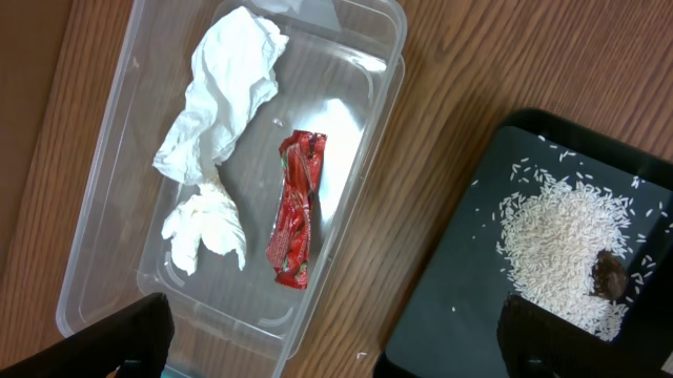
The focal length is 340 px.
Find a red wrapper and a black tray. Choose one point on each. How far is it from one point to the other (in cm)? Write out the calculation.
Red wrapper: pixel (302, 147), depth: about 30.7 cm
Black tray: pixel (443, 344), depth: about 32.0 cm
Difference across the image: about 22.7 cm
Depth difference = 32.0 - 30.7 = 1.3 cm
Distance = sqrt(difference across the image^2 + depth difference^2) = sqrt(22.7^2 + 1.3^2) = 22.7 cm
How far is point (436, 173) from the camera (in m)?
0.31
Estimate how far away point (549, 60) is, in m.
0.29
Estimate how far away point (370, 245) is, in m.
0.33
